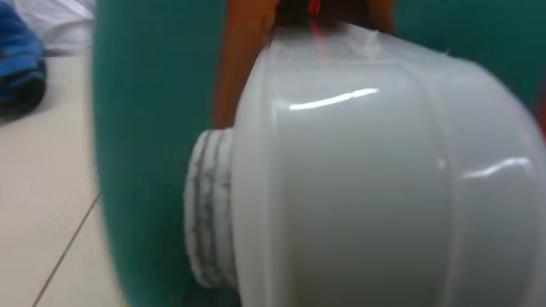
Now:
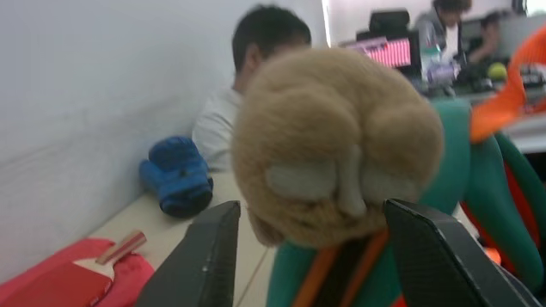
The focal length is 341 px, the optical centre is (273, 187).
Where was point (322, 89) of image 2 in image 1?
out of view
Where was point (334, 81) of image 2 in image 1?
out of view
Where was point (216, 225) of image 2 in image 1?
on the gripper
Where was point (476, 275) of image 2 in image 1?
on the gripper
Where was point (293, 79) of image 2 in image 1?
out of view
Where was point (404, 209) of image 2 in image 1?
on the gripper
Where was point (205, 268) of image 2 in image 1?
on the gripper
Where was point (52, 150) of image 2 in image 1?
out of view
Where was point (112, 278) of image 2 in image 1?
out of view
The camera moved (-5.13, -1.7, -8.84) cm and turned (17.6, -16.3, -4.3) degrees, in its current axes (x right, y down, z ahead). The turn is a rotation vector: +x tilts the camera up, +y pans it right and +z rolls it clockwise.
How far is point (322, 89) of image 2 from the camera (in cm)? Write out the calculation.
Same point in image 1: out of view, so can't triangulate
Depth ≈ 10.1 cm
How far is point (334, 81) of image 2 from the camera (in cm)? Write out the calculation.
Same point in image 1: out of view, so can't triangulate
Depth ≈ 10.3 cm
